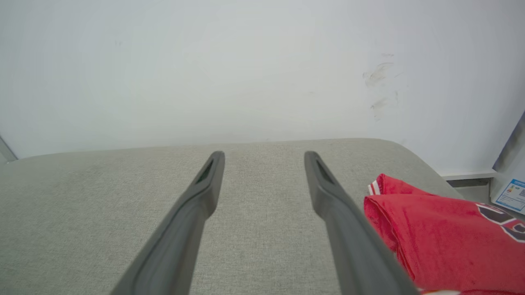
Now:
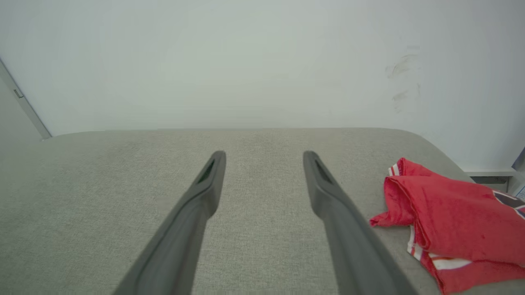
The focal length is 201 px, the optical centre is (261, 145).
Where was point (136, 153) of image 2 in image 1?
[98, 178]
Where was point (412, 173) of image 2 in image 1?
[392, 190]
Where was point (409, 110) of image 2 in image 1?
[388, 118]
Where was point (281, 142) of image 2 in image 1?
[257, 160]
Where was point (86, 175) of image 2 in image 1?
[40, 207]
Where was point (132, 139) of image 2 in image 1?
[97, 162]
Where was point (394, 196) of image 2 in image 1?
[375, 219]
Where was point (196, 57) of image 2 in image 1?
[168, 71]
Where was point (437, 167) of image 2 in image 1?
[418, 180]
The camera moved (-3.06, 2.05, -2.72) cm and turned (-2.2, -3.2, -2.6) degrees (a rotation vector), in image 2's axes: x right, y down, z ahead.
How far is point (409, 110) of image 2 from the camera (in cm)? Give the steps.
In image 1: (388, 118)
Lens distortion: small
Without the rotation = (388, 118) rotated by (2.2, 3.2, 2.6) degrees = (406, 115)
Disparity in y = 115 - 110 = 5 px, too small to triangulate
Depth ~ 63.8 cm
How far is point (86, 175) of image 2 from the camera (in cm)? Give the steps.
In image 1: (40, 207)
Lens distortion: too large to triangulate
Depth ~ 38.5 cm
